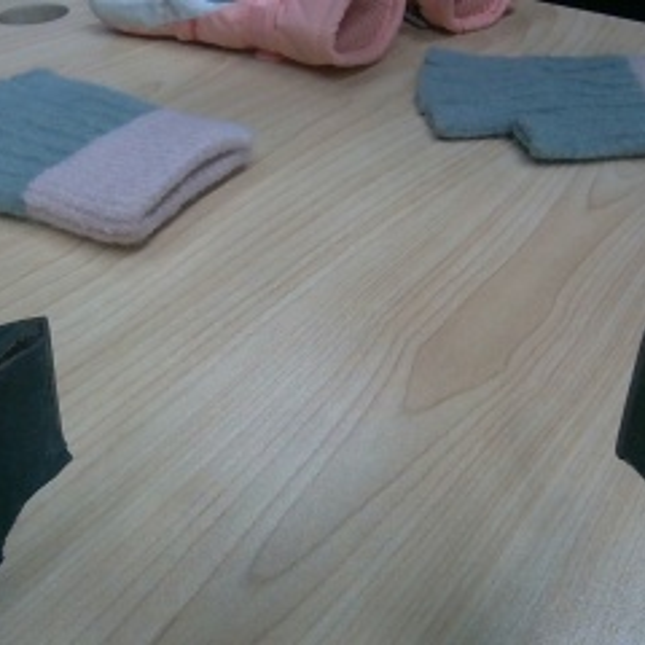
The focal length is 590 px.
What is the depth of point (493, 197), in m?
0.23
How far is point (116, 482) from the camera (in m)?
0.14
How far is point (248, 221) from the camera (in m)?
0.22
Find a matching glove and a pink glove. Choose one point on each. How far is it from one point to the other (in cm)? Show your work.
Matching glove: pixel (44, 149), depth ~ 24.1 cm
Pink glove: pixel (321, 33), depth ~ 29.5 cm
Offset across the image ~ 14.0 cm
Depth offset = 29.5 - 24.1 = 5.4 cm
Distance = sqrt(offset across the image**2 + depth offset**2) = sqrt(14.0**2 + 5.4**2) = 15.0 cm
